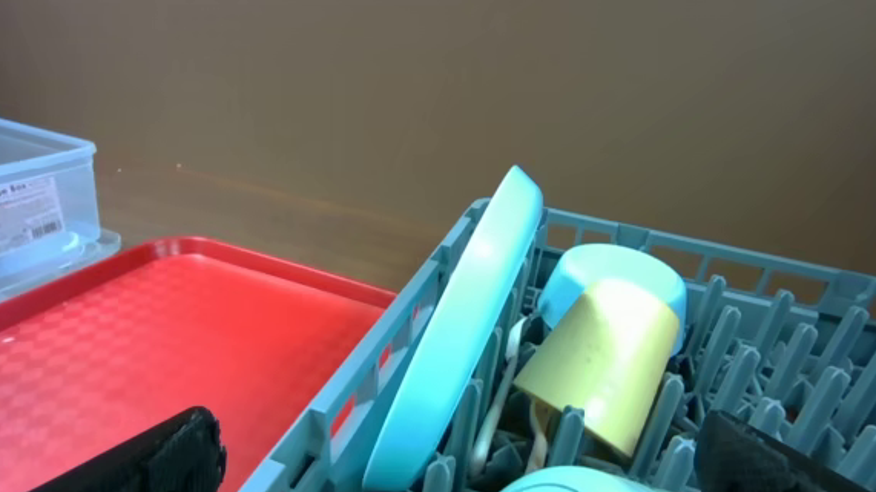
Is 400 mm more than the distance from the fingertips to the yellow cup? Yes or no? Yes.
